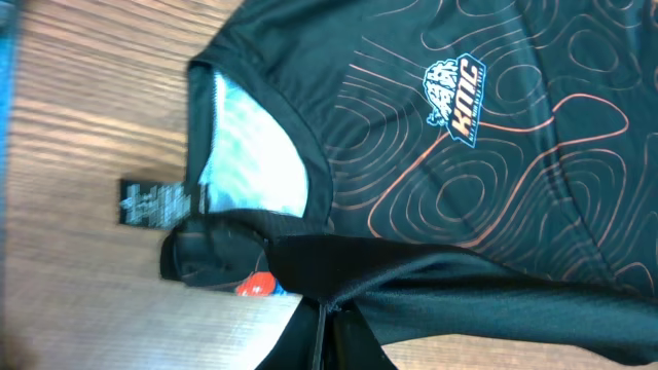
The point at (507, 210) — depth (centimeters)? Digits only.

28.9

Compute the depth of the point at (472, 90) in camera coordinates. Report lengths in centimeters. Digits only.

27.7

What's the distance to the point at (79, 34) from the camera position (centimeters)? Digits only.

20.0

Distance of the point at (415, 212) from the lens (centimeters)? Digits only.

26.3

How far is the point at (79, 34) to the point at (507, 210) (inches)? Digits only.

13.3

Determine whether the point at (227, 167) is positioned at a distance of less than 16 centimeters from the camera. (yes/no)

No.

